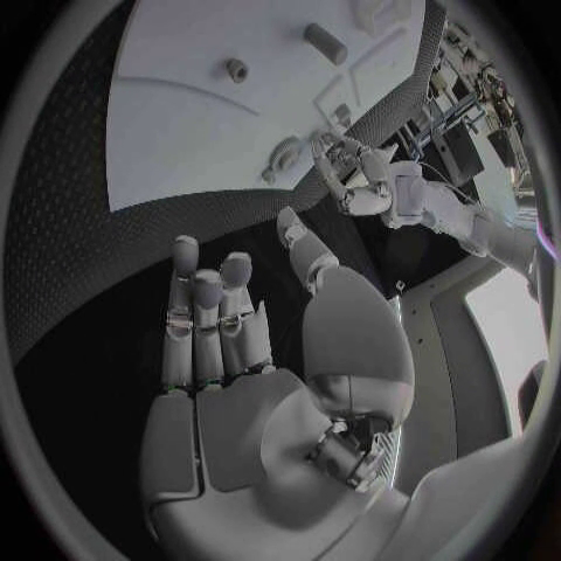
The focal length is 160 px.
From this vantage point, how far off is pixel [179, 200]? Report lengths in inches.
6.8

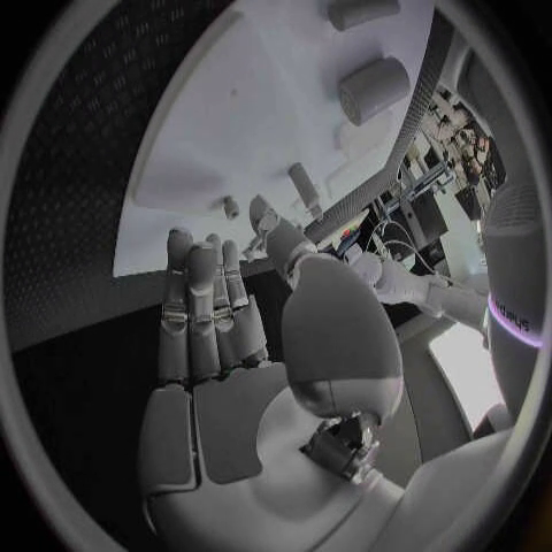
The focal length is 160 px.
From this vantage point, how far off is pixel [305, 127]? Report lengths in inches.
4.3

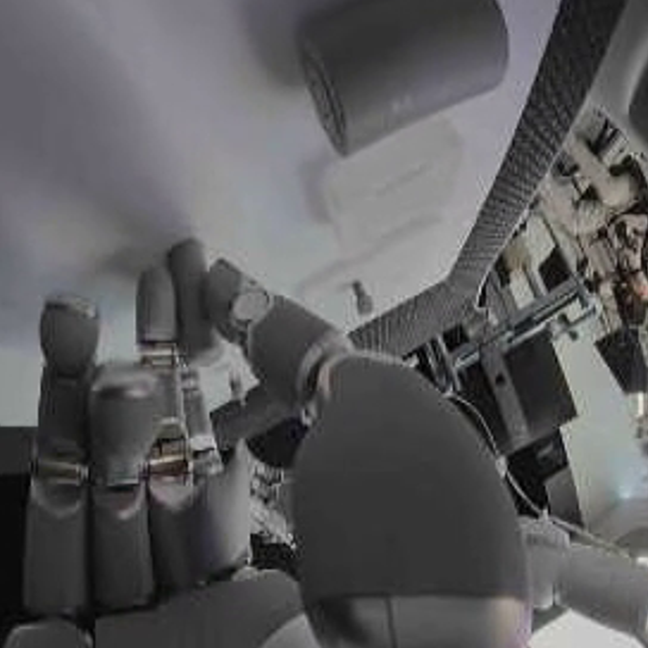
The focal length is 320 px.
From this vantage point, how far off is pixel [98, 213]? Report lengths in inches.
3.3

